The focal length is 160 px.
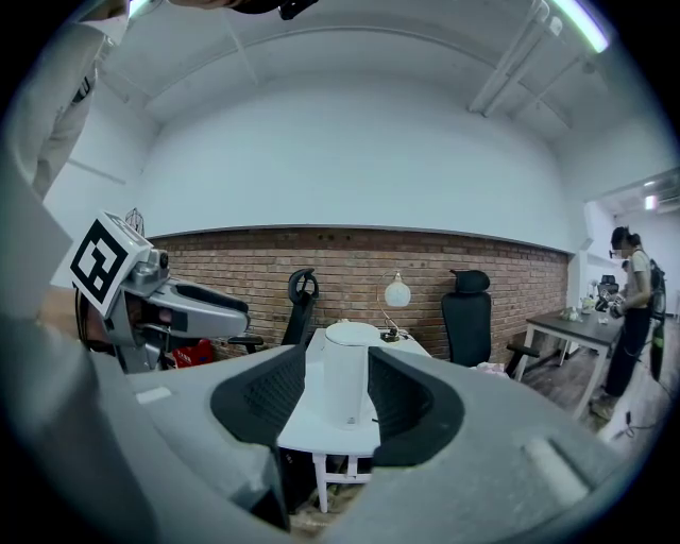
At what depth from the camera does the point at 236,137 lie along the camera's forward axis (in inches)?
36.63

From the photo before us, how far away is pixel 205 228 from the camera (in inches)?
37.64

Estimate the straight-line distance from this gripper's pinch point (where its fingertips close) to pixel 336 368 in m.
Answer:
0.268

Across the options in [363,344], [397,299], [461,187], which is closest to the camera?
[363,344]

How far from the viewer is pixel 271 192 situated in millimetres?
924

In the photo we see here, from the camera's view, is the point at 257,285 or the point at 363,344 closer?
the point at 363,344

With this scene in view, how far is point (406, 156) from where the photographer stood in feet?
2.881

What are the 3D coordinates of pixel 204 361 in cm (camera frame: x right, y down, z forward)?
(-102.0, 70.8, 92.1)

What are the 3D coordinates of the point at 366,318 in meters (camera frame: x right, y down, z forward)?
(0.192, 0.319, 1.023)

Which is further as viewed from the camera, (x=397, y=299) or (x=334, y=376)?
(x=397, y=299)

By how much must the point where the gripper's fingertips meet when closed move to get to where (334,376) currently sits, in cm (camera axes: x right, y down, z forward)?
(0.1, 18.6, 21.3)

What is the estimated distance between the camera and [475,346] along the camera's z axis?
2.497 ft

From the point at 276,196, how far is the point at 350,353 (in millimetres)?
978

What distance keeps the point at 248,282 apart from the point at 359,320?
830mm

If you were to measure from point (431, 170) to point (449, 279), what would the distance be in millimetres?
759

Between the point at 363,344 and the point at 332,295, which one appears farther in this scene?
the point at 332,295

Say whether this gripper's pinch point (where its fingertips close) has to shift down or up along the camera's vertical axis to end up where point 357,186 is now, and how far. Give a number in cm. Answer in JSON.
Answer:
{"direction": "up", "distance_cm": 55.9}

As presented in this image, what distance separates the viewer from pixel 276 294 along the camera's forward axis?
105.5 cm

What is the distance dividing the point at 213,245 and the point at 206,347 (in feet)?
2.674

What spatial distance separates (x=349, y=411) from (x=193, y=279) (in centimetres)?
150.2

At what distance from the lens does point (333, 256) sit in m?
1.037

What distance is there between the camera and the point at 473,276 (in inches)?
32.33

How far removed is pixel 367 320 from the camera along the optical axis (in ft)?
3.356

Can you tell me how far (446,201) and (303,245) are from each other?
3.252ft

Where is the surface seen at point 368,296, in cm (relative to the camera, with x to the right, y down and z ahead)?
(20.3, 17.6, 102.4)

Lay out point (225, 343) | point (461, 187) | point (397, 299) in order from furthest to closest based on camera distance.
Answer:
point (225, 343)
point (461, 187)
point (397, 299)

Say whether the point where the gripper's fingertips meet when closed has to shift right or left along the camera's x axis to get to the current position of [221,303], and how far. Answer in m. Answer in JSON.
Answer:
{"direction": "left", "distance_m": 0.164}
